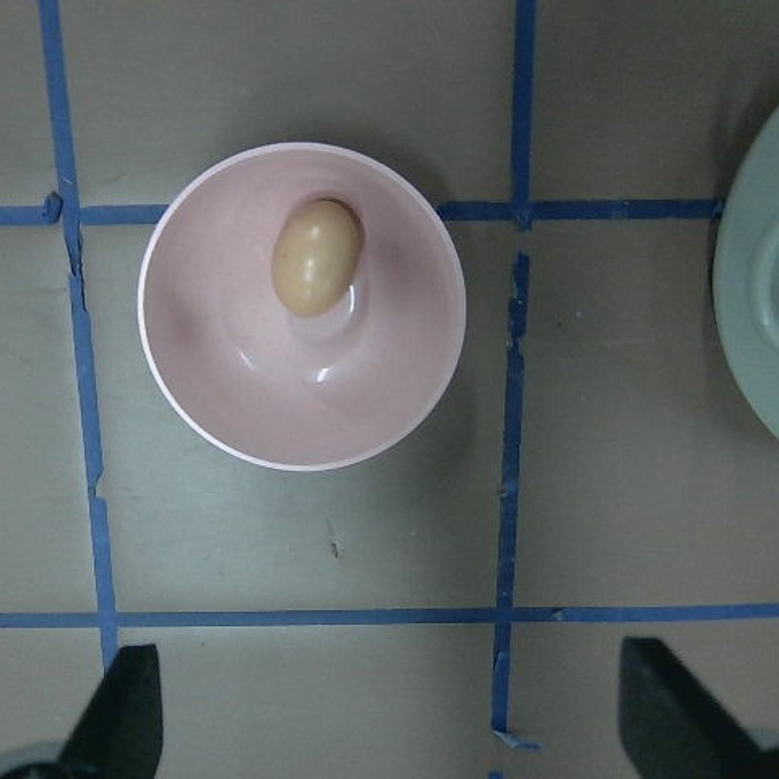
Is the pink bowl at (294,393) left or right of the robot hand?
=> Left.
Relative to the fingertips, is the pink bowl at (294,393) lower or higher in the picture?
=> Higher.
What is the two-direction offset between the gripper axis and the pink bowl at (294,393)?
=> Left by 2.9 centimeters; up by 3.1 centimeters.
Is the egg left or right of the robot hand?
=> Left.
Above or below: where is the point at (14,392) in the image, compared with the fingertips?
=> Above.
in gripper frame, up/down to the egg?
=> Up by 10.7 centimeters.
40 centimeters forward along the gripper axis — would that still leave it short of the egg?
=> No.
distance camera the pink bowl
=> About 39.8 centimeters.
